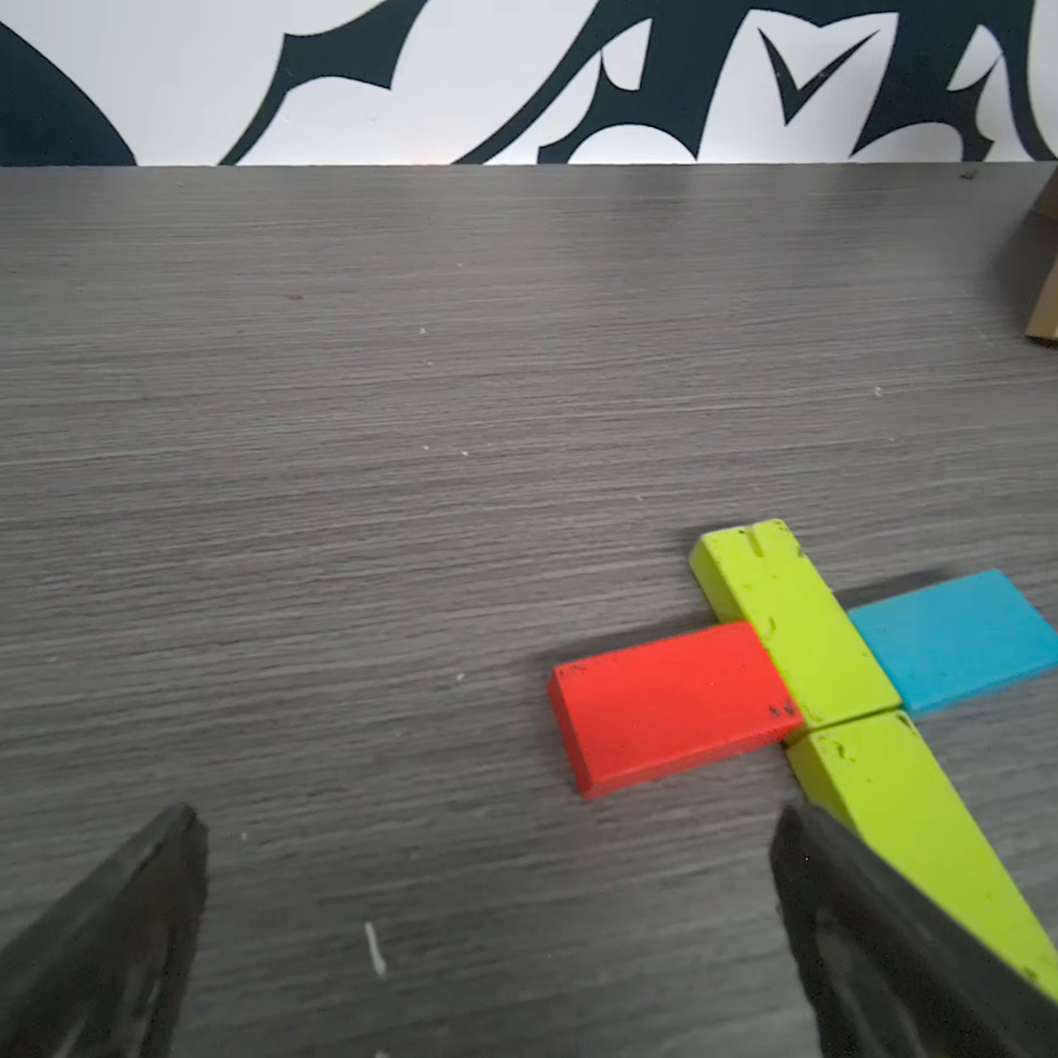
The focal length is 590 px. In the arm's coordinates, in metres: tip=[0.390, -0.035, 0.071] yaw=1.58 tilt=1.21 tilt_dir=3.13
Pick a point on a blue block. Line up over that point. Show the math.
Blue block: at (960, 637)
Spot straight below the gripper: (466, 917)
Offset right in the picture: about 0.147 m
Offset up in the picture: about 0.065 m
Picture right, in the arm's axes = (cos(yaw), sin(yaw)) = (cos(1.58), sin(1.58)) = (-0.009, 1.000)
Picture up, in the arm's axes = (-sin(yaw), cos(yaw)) = (-1.000, -0.009)
Move = offset right * picture right + offset up * picture up = 0.147 * (-0.009, 1.000) + 0.065 * (-1.000, -0.009) = (-0.066, 0.146) m
Goal = tip + move = (0.390, -0.035) + (-0.066, 0.146) = (0.324, 0.111) m
Distance to move = sqrt((-0.066)^2 + 0.146^2) = 0.160 m
Lined up before moving (within 0.02 m)? 0.160 >= 0.02, so no
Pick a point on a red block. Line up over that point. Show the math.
Red block: at (660, 707)
Spot straight below the gripper: (466, 917)
Offset right in the picture: about 0.051 m
Offset up in the picture: about 0.043 m
Picture right, in the arm's axes = (cos(yaw), sin(yaw)) = (cos(1.58), sin(1.58)) = (-0.009, 1.000)
Picture up, in the arm's axes = (-sin(yaw), cos(yaw)) = (-1.000, -0.009)
Move = offset right * picture right + offset up * picture up = 0.051 * (-0.009, 1.000) + 0.043 * (-1.000, -0.009) = (-0.043, 0.051) m
Goal = tip + move = (0.390, -0.035) + (-0.043, 0.051) = (0.347, 0.016) m
Distance to move = sqrt((-0.043)^2 + 0.051^2) = 0.067 m
Lined up before moving (within 0.02 m)? 0.067 >= 0.02, so no
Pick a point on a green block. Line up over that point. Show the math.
Green block: at (760, 582)
Spot straight below the gripper: (466, 917)
Offset right in the picture: about 0.091 m
Offset up in the picture: about 0.081 m
Picture right, in the arm's axes = (cos(yaw), sin(yaw)) = (cos(1.58), sin(1.58)) = (-0.009, 1.000)
Picture up, in the arm's axes = (-sin(yaw), cos(yaw)) = (-1.000, -0.009)
Move = offset right * picture right + offset up * picture up = 0.091 * (-0.009, 1.000) + 0.081 * (-1.000, -0.009) = (-0.082, 0.090) m
Goal = tip + move = (0.390, -0.035) + (-0.082, 0.090) = (0.308, 0.055) m
Distance to move = sqrt((-0.082)^2 + 0.090^2) = 0.122 m
Lined up before moving (within 0.02 m)? 0.122 >= 0.02, so no
